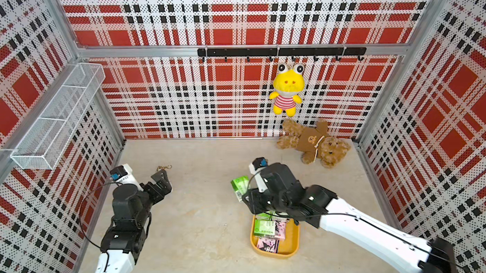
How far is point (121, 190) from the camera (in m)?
0.59
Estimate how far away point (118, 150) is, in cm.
126.8
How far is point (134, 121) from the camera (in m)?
1.21
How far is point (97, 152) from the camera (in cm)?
108.3
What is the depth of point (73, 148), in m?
0.92
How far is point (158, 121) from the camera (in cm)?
121.5
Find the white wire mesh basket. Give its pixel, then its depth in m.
(41, 148), 0.696 m
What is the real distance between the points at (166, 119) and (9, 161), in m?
0.67
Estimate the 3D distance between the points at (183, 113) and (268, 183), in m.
0.73
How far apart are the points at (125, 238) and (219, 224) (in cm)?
44.5
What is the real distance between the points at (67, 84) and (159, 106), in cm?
38.6
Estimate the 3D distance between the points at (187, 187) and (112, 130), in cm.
46.5
